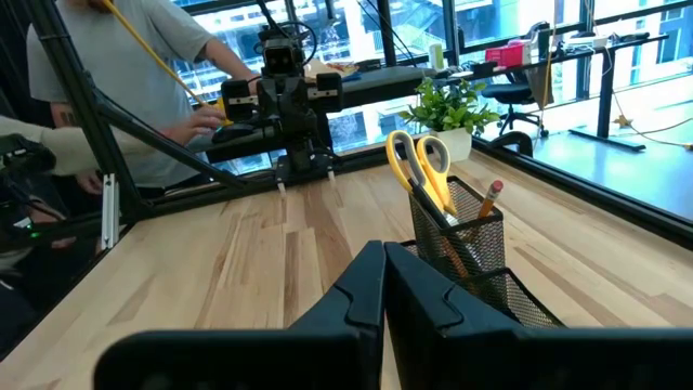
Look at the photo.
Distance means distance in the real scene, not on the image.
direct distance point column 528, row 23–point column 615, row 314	409.3 cm
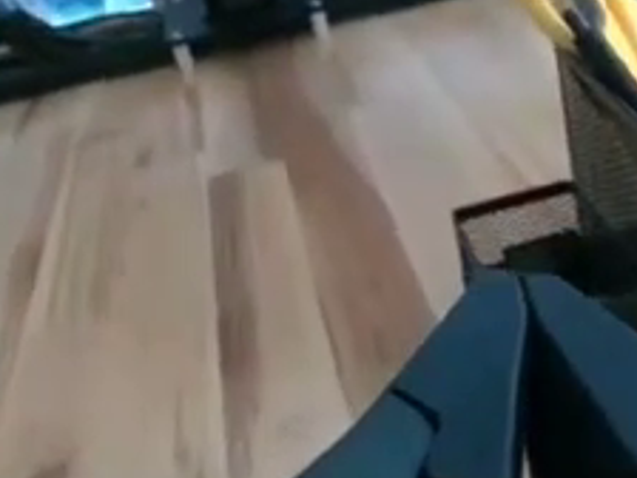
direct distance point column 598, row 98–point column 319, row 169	22.8 cm
